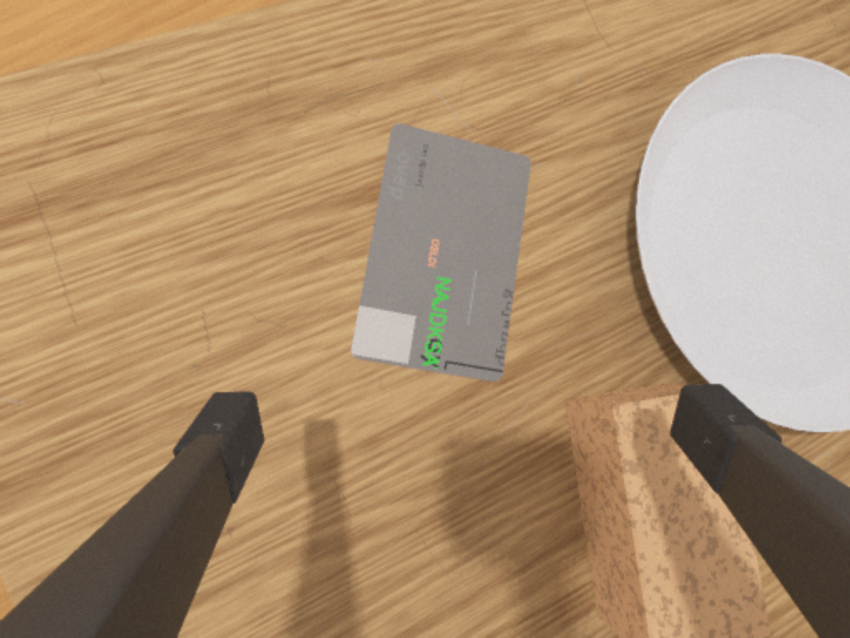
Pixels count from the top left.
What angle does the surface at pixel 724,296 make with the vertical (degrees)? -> approx. 90 deg
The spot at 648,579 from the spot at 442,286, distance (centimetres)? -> approx. 10.9 centimetres
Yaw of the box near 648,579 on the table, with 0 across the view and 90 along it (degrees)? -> approx. 83 deg
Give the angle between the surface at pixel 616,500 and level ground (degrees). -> approx. 90 deg
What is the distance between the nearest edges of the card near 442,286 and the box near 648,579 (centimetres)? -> approx. 2.5 centimetres
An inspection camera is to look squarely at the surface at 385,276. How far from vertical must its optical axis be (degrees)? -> approx. 0 deg
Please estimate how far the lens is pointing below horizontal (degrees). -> approx. 77 deg
